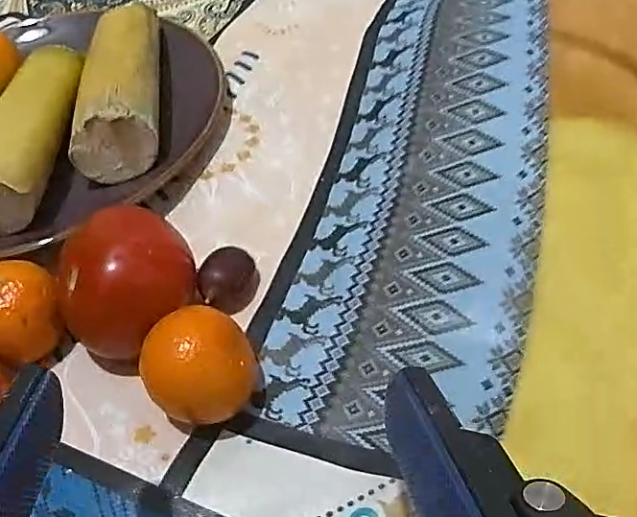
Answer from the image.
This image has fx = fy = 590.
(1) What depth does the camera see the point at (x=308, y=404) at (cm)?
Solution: 17.8 centimeters
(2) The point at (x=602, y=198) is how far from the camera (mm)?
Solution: 198 millimeters
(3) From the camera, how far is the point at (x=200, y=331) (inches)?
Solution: 6.4 inches
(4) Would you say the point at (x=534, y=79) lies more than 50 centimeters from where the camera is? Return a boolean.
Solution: False
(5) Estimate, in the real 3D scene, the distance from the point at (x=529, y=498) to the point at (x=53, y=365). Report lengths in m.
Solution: 0.163 meters
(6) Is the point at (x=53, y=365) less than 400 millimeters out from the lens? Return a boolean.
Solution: True
